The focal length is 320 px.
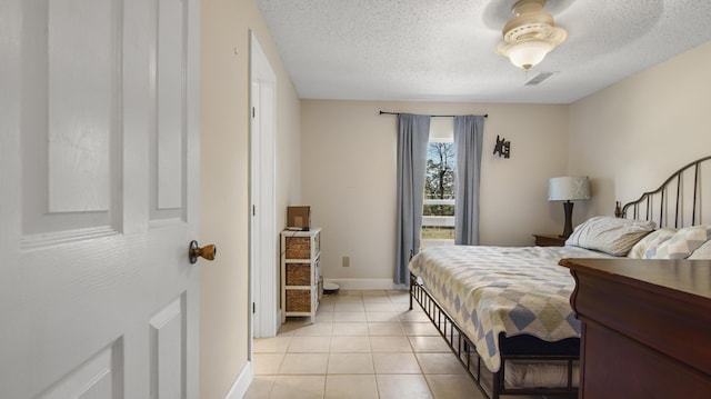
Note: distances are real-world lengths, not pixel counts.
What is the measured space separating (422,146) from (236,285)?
3048 millimetres

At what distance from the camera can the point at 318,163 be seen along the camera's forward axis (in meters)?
4.20

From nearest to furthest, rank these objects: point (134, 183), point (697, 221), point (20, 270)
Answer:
point (20, 270) → point (134, 183) → point (697, 221)

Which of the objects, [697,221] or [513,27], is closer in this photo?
[513,27]

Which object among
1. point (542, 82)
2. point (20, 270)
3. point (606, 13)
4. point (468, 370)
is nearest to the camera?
point (20, 270)

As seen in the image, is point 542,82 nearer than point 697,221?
No

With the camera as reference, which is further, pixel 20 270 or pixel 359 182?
pixel 359 182

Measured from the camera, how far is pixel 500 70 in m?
3.25

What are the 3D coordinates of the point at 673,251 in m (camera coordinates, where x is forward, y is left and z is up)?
(2.16, -2.13, -0.35)

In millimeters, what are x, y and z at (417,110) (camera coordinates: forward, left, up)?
(4246, -809, 1166)

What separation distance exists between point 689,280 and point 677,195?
3.05 m

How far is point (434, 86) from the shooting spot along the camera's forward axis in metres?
3.70

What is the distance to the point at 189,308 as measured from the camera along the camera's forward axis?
3.16ft

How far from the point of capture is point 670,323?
2.02ft

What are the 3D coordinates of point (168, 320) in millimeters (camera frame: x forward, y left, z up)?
(836, 484, -313)

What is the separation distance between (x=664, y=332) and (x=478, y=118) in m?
3.95

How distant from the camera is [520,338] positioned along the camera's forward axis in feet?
5.24

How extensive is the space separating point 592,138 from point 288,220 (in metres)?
3.70

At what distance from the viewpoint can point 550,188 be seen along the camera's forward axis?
3.95m

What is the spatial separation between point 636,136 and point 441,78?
6.63 ft

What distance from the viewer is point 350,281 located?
422 centimetres

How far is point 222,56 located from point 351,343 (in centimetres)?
223

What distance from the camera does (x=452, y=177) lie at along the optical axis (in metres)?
4.46
